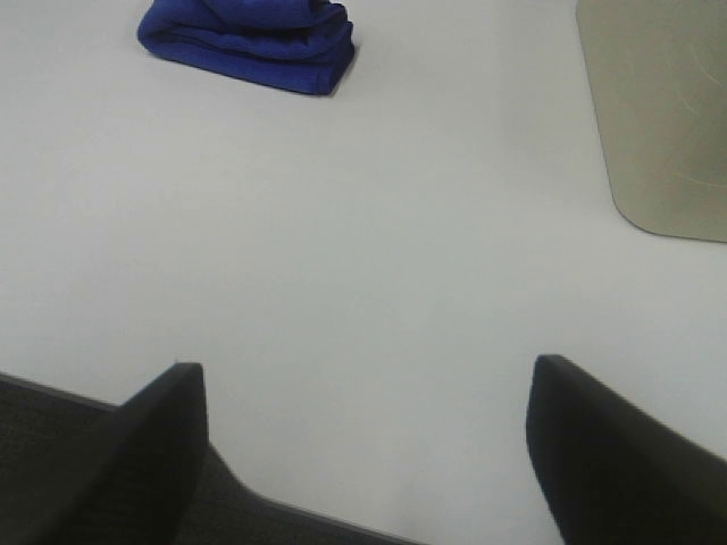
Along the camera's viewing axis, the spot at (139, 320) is 35.3 cm out.
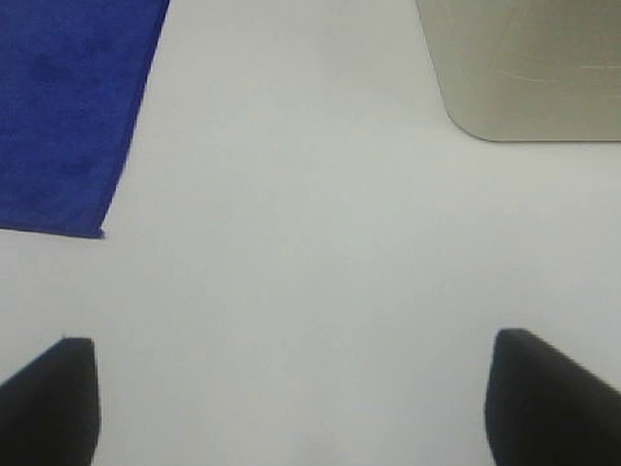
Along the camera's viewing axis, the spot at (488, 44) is 36.2 cm out.
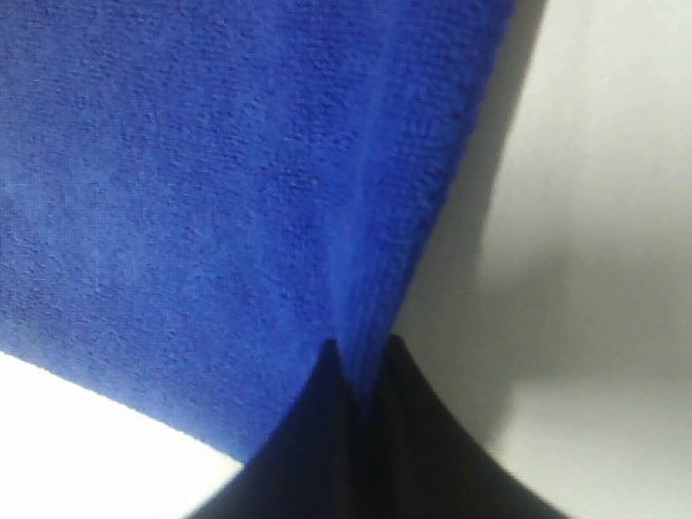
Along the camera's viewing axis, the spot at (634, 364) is 10.9 cm out.
